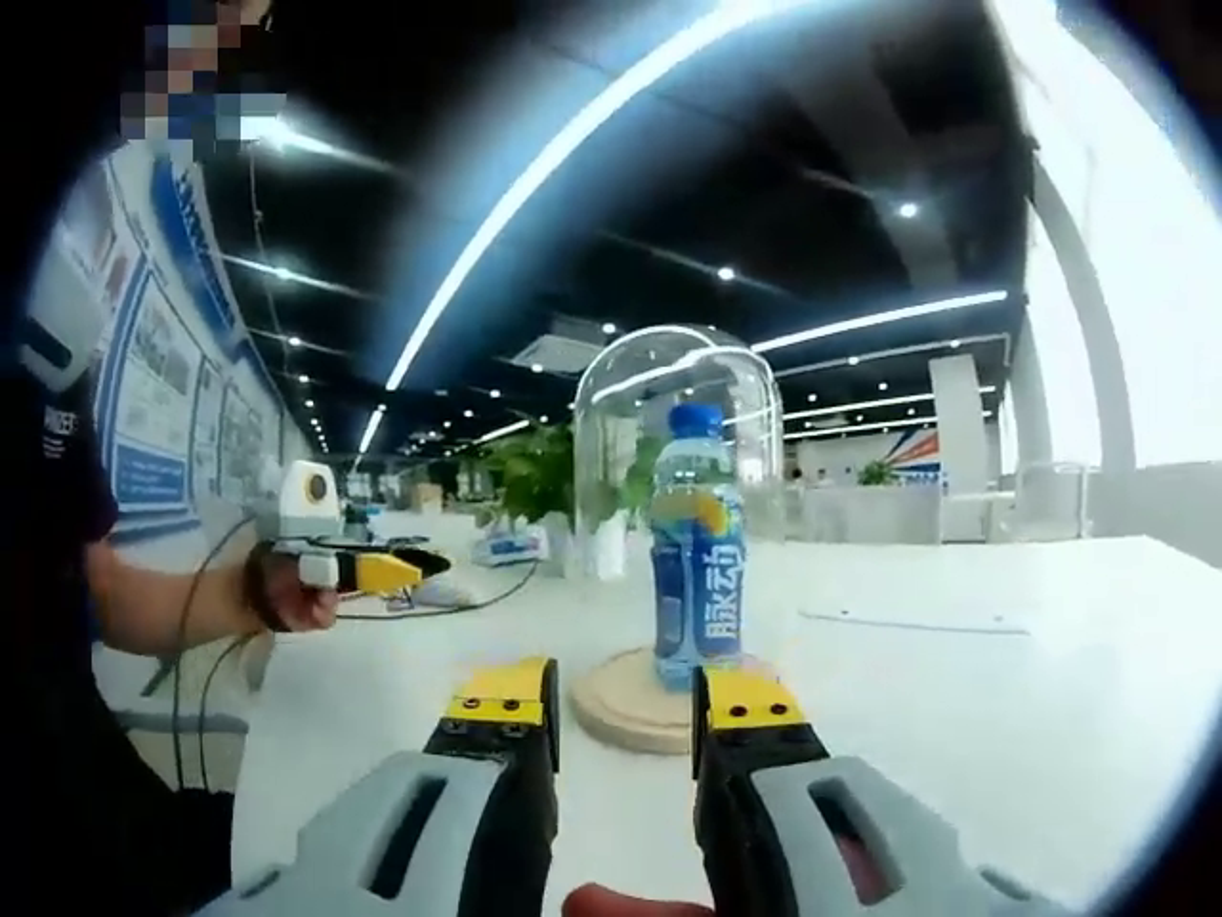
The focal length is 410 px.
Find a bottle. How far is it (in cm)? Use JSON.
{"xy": [697, 505], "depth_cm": 26.4}
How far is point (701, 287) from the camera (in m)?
3.281
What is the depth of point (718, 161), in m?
1.942
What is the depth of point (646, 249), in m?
2.830
